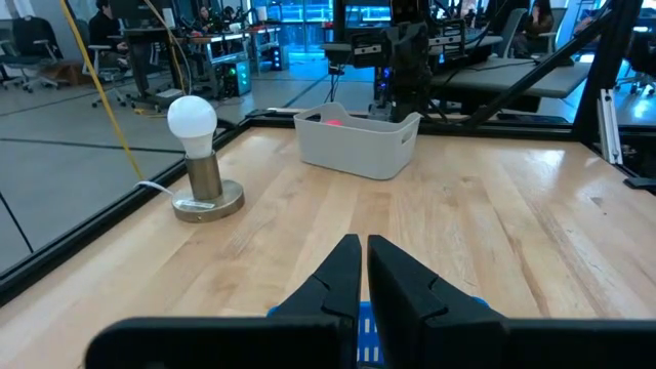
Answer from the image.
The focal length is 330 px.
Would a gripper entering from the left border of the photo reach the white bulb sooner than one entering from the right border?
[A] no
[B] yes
[B]
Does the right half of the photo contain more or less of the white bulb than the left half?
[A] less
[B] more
[A]
